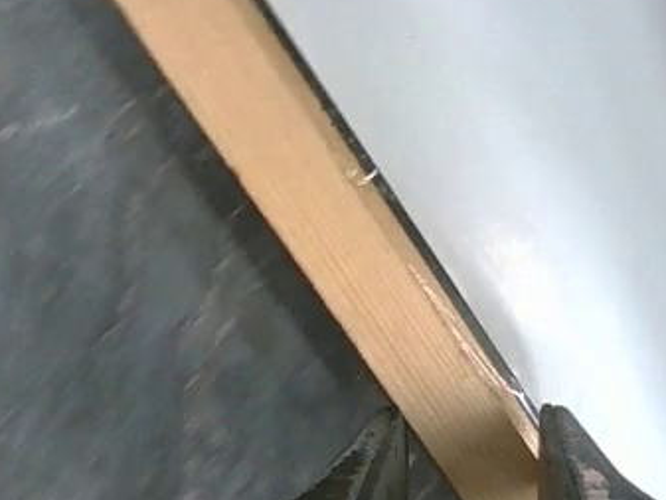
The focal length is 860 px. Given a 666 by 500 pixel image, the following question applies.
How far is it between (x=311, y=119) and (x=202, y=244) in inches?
1.23

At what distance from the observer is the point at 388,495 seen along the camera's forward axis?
10.9 centimetres

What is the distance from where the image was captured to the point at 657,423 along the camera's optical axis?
6.35 inches

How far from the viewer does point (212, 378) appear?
156mm

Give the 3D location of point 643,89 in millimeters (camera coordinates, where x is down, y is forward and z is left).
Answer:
(-31, 160, -60)

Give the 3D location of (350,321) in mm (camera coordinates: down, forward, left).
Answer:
(12, 141, -3)

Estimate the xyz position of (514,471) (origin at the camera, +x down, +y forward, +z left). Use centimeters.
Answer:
(3.8, 14.3, -3.1)

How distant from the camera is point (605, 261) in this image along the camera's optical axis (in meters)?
0.159

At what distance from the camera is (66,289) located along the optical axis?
154mm

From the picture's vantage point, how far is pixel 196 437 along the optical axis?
0.510ft

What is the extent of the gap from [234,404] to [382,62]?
0.218ft

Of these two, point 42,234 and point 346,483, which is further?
point 42,234

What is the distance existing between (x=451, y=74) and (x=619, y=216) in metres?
0.042

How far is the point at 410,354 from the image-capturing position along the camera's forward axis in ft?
0.462

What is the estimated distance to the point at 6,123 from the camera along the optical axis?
0.506ft

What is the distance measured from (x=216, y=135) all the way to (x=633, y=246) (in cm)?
8.0

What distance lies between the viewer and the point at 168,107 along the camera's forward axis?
0.156 meters

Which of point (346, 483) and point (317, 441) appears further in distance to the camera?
point (317, 441)

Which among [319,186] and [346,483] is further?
[319,186]

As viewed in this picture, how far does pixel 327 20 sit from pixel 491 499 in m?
0.088

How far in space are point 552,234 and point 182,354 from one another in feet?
0.232
